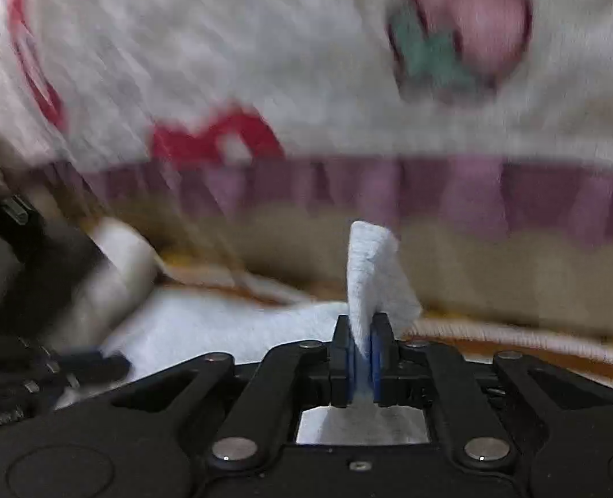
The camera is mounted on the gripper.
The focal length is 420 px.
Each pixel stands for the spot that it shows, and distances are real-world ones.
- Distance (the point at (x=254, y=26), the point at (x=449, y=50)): 4.1 inches
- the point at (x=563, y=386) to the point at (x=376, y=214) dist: 7.3 inches
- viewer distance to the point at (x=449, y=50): 6.2 inches
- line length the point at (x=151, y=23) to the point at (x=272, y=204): 6.0 inches
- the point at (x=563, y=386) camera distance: 2.8 inches
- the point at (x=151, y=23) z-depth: 9.4 inches
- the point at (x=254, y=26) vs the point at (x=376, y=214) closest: the point at (x=254, y=26)
